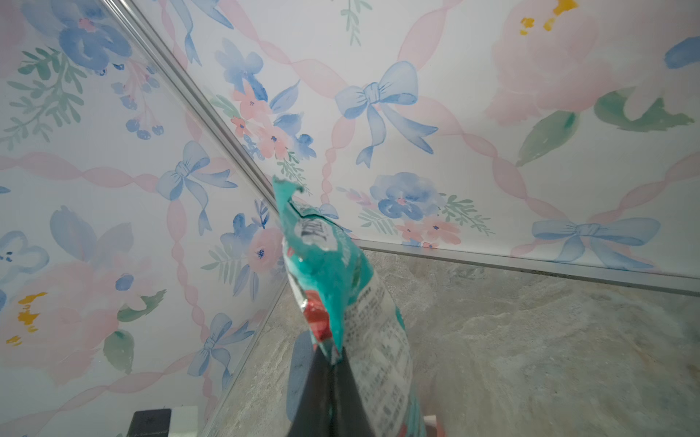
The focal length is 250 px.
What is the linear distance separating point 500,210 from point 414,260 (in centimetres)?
21.3

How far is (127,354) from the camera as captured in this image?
488mm

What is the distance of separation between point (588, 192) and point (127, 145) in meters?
0.795

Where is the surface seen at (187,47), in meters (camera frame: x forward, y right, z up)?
(0.488, -0.285, 0.320)

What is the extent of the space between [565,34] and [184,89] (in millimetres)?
644

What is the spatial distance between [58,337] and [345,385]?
589 mm

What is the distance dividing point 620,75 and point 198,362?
2.847ft

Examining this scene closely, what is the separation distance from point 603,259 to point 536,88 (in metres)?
0.339

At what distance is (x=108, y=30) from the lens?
0.454m

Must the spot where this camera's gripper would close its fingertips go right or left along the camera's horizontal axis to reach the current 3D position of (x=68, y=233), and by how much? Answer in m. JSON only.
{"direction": "left", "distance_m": 0.443}

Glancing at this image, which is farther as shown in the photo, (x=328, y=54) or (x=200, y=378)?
(x=200, y=378)

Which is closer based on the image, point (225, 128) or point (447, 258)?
point (447, 258)

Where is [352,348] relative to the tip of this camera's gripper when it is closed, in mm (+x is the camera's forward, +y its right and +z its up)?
(-11, 8, 9)

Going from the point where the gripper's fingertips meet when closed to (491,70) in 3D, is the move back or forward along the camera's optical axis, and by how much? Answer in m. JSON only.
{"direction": "forward", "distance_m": 0.217}

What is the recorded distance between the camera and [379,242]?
0.687 metres

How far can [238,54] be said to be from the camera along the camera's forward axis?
0.454 metres

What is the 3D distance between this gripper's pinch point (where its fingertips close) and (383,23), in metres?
0.380

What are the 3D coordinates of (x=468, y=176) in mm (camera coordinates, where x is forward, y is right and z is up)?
(433, 242, 70)

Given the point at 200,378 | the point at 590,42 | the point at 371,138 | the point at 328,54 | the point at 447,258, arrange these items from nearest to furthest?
1. the point at 590,42
2. the point at 328,54
3. the point at 371,138
4. the point at 447,258
5. the point at 200,378

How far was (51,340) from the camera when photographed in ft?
1.318

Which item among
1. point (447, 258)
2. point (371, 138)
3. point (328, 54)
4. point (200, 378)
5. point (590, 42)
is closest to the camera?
point (590, 42)

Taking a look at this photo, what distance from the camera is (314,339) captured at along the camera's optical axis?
0.272 ft

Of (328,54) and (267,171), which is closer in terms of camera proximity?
(328,54)

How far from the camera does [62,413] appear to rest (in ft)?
1.372

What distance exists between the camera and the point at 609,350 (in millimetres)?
365

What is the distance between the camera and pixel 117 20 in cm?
46.0

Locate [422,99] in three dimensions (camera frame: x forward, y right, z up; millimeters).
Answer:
(373, 138, 171)
